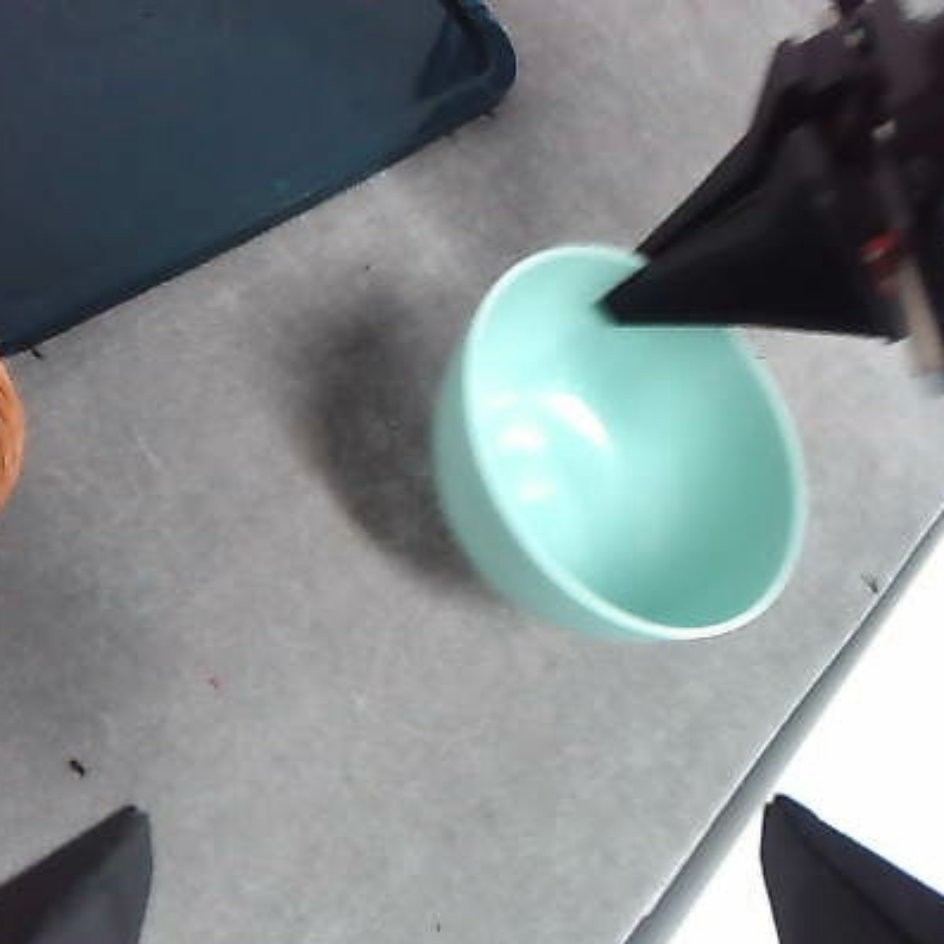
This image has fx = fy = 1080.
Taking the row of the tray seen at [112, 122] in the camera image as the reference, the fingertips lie below it.
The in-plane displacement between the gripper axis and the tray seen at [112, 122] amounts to 11.4 centimeters left and 8.5 centimeters up.
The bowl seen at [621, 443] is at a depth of 37.1 centimeters.
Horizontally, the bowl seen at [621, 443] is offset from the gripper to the right.
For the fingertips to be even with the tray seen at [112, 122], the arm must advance 27.7 centimeters.
